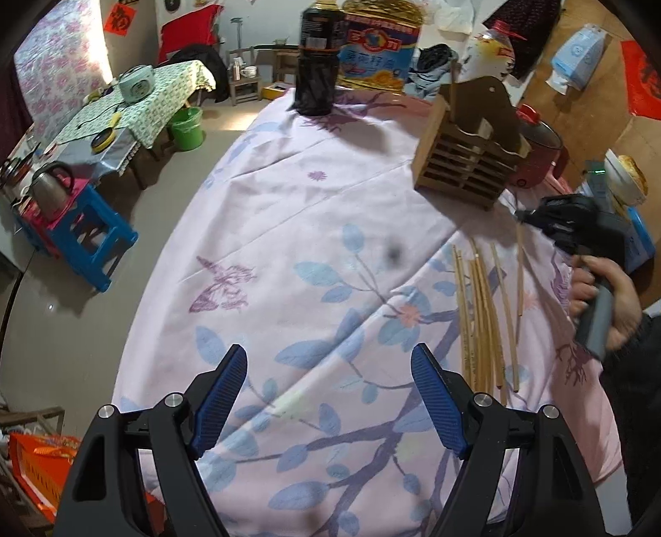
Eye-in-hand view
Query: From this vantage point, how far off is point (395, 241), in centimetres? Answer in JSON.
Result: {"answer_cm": 30.6}
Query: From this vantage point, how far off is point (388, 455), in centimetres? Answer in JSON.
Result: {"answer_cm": 18.7}
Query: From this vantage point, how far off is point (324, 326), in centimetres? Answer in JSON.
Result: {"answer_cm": 24.3}
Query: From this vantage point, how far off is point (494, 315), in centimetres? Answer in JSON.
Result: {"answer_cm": 27.0}
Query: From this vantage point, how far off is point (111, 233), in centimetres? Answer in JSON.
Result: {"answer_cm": 91.2}
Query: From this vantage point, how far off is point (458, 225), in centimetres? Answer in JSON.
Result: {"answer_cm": 33.7}
